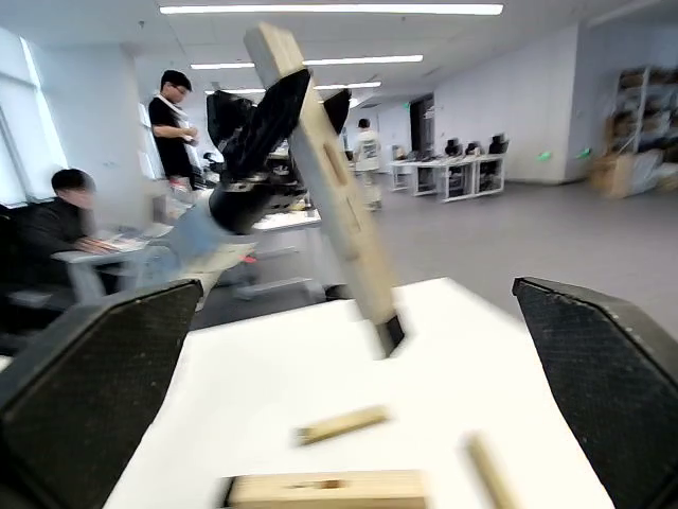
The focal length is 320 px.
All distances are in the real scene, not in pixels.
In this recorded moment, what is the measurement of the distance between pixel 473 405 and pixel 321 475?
235mm

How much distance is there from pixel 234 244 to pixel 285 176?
0.322 feet

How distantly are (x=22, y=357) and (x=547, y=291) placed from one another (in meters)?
0.11

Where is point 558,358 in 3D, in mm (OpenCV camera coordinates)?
(49, 21, 77)

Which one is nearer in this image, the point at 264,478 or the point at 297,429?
the point at 264,478

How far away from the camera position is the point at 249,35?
232 mm

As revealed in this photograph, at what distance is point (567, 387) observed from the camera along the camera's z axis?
0.07m

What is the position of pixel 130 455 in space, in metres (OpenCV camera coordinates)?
(-0.048, 0.040, 0.069)

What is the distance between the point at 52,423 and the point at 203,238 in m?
0.27

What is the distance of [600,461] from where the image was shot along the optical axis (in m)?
0.07

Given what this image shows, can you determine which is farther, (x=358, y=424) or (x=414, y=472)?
(x=358, y=424)

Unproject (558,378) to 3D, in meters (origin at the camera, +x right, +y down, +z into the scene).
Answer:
(0.050, 0.026, 0.078)

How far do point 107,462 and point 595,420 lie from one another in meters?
0.10

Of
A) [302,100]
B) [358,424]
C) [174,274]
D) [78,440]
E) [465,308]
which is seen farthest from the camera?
[465,308]

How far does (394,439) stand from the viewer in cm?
42.8

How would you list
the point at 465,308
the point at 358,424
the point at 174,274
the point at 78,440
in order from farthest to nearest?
the point at 465,308
the point at 358,424
the point at 174,274
the point at 78,440

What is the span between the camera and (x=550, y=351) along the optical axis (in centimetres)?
8.1

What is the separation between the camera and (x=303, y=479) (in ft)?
1.19

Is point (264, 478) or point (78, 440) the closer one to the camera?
point (78, 440)

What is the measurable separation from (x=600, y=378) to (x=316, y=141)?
215 millimetres

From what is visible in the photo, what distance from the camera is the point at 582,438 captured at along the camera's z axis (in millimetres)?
70

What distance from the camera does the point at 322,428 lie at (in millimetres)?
441

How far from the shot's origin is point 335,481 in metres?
0.36
